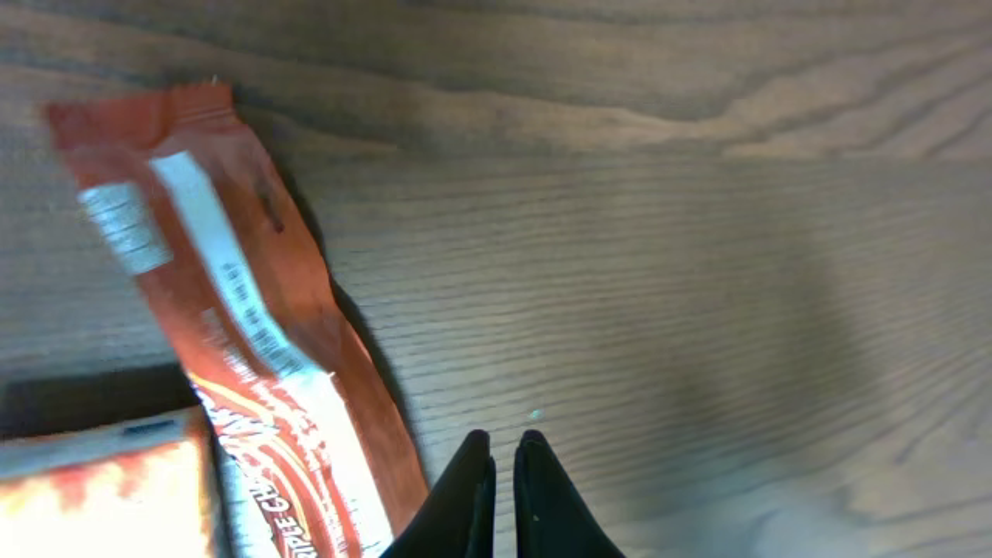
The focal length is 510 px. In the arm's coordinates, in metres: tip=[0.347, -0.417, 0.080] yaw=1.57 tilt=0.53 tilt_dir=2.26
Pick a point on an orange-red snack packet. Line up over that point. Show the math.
Orange-red snack packet: at (183, 196)
Going straight down, the gripper lands at: (394, 350)
Error right in the image ≈ -0.058 m
Error up in the image ≈ 0.050 m
Image right, in the arm's axes = (cos(yaw), sin(yaw)) = (cos(1.57), sin(1.57)) = (0.001, 1.000)
Image up, in the arm's axes = (-sin(yaw), cos(yaw)) = (-1.000, 0.001)
Move = error right × image right + error up × image up = -0.058 × (0.001, 1.000) + 0.050 × (-1.000, 0.001) = (-0.050, -0.058) m
New position = tip + move = (0.347, -0.417) + (-0.050, -0.058) = (0.297, -0.475) m
Length of the move = √((-0.050)² + (-0.058)²) = 0.077 m
Lined up already (within 0.02 m)? 0.077 ≥ 0.02, so no
